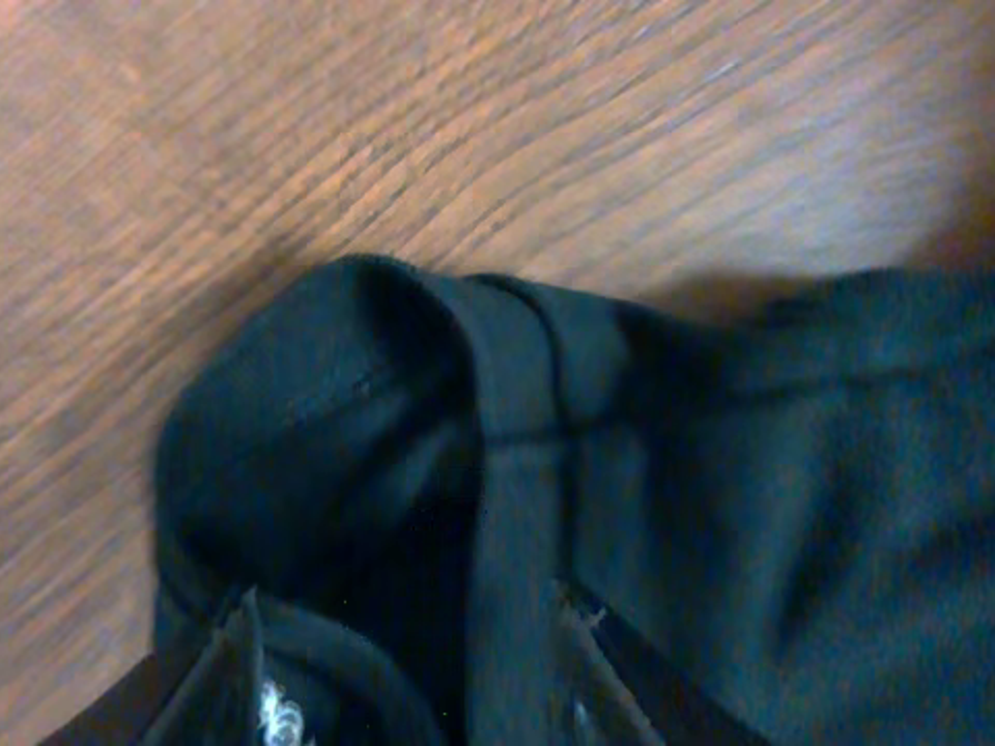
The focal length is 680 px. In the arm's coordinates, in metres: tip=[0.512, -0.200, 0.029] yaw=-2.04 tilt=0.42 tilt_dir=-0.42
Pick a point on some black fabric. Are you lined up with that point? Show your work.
Black fabric: at (450, 442)
Going straight down, the gripper lands at: (405, 561)
Offset right in the image: about 0.008 m
Offset up in the image: about 0.021 m
Image right, in the arm's axes = (cos(yaw), sin(yaw)) = (cos(-2.04), sin(-2.04)) = (-0.452, -0.892)
Image up, in the arm's axes = (-sin(yaw), cos(yaw)) = (0.892, -0.452)
Move = offset right * image right + offset up * image up = 0.008 * (-0.452, -0.892) + 0.021 * (0.892, -0.452) = (0.015, -0.017) m
New position = tip + move = (0.512, -0.200) + (0.015, -0.017) = (0.527, -0.217) m
Length of the move = sqrt(0.015^2 + (-0.017)^2) = 0.023 m
Lined up (within 0.02 m)? 0.023 >= 0.02, so no
